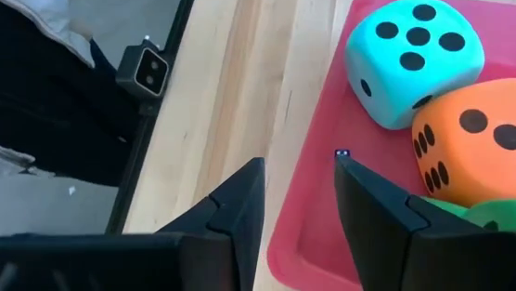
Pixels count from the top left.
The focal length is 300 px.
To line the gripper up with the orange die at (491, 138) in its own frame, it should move 12.6 centimeters right and 2.1 centimeters down.
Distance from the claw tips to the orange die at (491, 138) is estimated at 15.1 centimeters.
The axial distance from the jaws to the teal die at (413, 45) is 13.2 centimeters.
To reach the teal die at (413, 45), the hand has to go right.
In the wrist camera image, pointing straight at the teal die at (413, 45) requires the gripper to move up.
